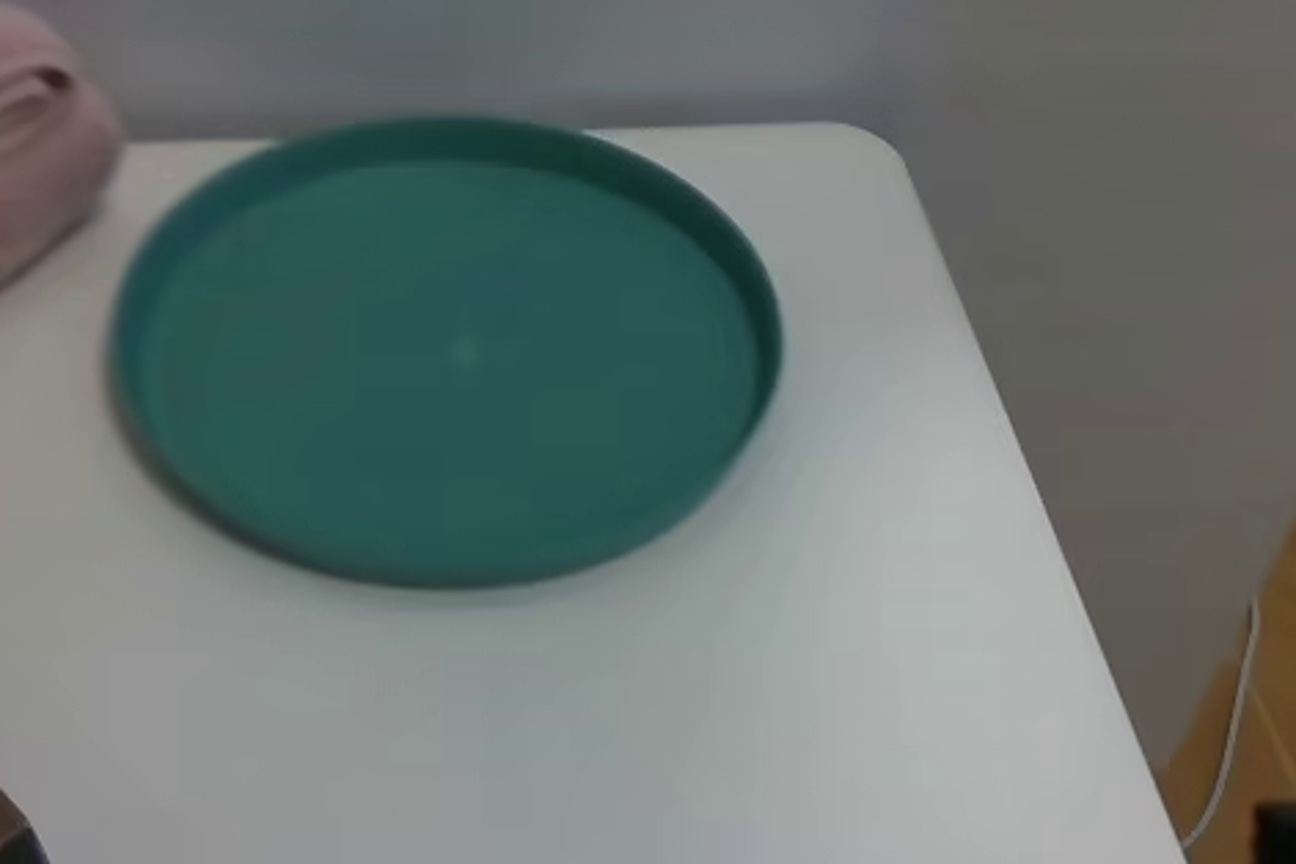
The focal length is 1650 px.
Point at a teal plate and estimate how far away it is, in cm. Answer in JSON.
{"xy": [447, 348], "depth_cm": 50.7}
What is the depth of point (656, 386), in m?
0.504
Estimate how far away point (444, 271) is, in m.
0.529
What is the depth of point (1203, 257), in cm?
72.3
